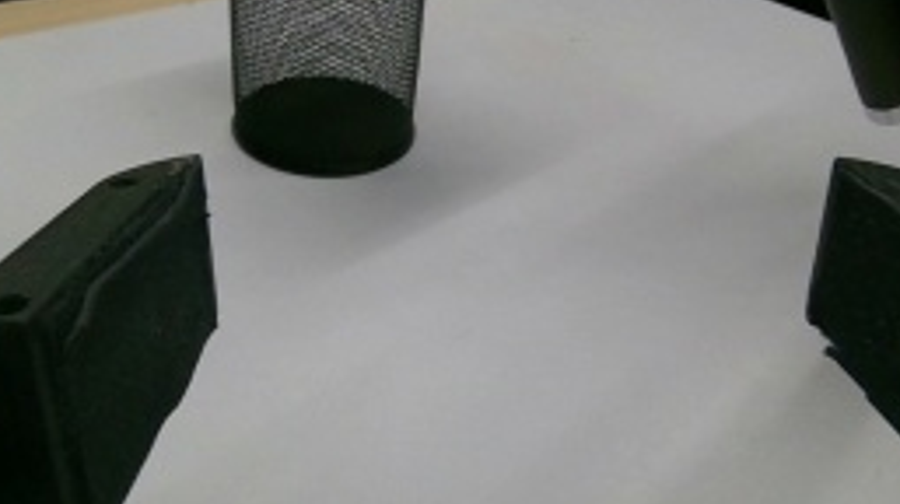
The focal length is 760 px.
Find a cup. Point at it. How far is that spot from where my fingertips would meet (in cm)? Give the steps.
Where the fingertips would meet: at (532, 212), depth ≈ 11.2 cm
Cup: at (313, 40), depth ≈ 28.9 cm
Ahead = object depth − fingertip depth = 28.9 − 11.2 = 17.7 cm
Right of the fingertips ≈ -6.7 cm
Down from the fingertips ≈ -6.3 cm
Straight-line distance = √(ahead² + right² + down²) = √(17.7² + (-6.7)² + (-6.3)²) = 19.9 cm
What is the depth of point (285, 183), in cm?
31.6
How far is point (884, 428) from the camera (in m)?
0.246
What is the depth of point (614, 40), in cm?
49.2
